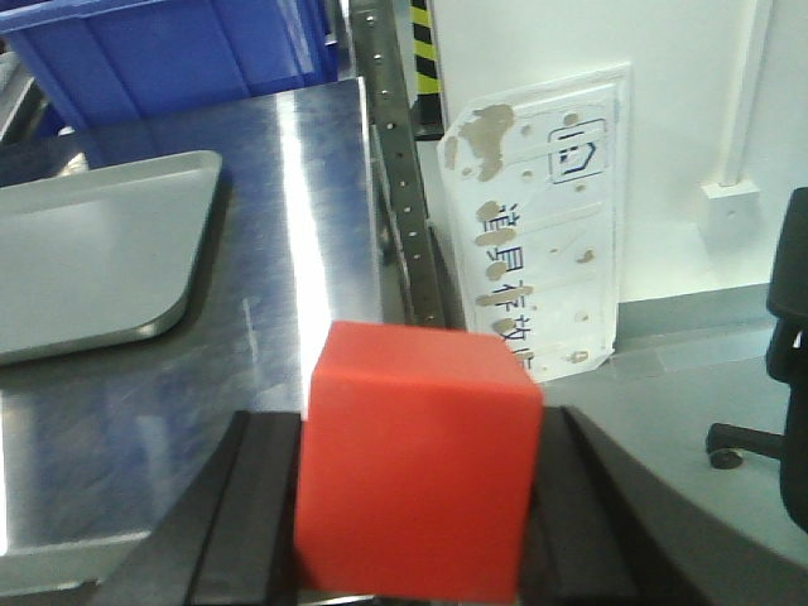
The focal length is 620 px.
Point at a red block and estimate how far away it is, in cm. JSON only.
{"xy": [422, 426], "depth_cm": 8.8}
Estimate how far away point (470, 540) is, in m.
0.108
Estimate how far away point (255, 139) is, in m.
0.654
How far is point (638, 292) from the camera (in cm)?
128.8
